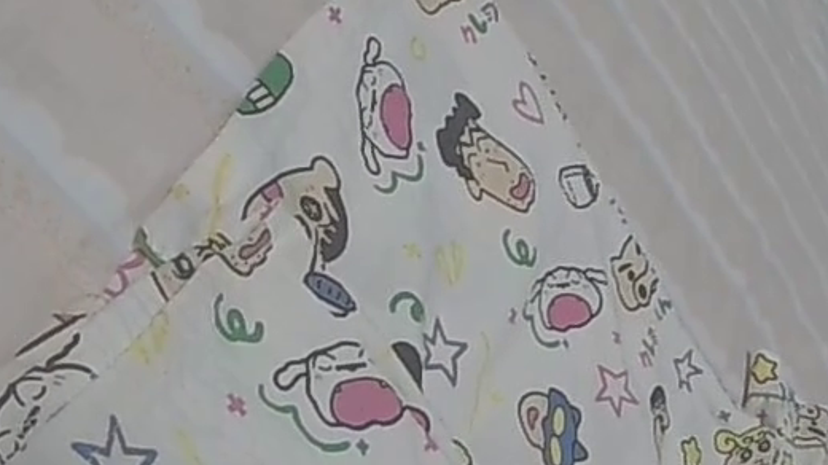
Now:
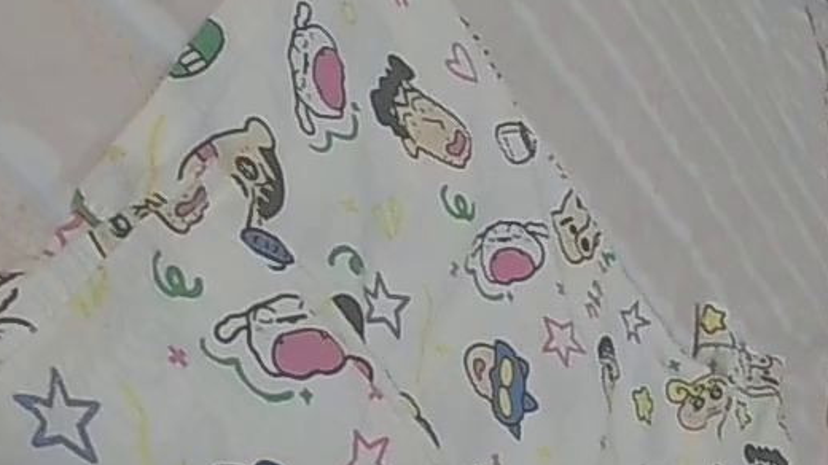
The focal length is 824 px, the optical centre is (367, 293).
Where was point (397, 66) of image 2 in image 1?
[463, 104]
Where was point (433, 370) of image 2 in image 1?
[488, 419]
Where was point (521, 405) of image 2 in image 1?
[571, 455]
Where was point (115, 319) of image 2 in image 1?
[175, 365]
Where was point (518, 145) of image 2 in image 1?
[580, 189]
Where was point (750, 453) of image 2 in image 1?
out of view
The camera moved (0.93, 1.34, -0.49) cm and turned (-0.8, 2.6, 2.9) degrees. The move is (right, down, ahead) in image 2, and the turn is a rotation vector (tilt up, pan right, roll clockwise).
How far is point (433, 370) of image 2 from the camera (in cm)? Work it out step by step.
Match in image 1: (488, 419)
Lens distortion: small
Corrected for the turn = (488, 419) rotated by (0.8, -2.6, -2.9) degrees = (456, 401)
Parallax in y = 401 - 370 = 31 px
Pixels from centre = 401 - 293 = 108 px
Depth = (focal length × move down - pixels from centre × move ahead) / parallax = (824 × 1.34 - 108 × (-0.49)) / 31 = (1104.16 - (-52.92)) / 31 = 1157.08 / 31 = 37.3 cm
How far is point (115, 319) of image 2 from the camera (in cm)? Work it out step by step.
Match in image 1: (175, 365)
Lens distortion: small
Corrected for the turn = (175, 365) rotated by (0.8, -2.6, -2.9) degrees = (139, 365)
Parallax in y = 365 - 319 = 46 px
Pixels from centre = 365 - 293 = 72 px
Depth = (focal length × move down - pixels from centre × move ahead) / parallax = (824 × 1.34 - 72 × (-0.49)) / 46 = (1104.16 - (-35.28)) / 46 = 1139.44 / 46 = 24.8 cm
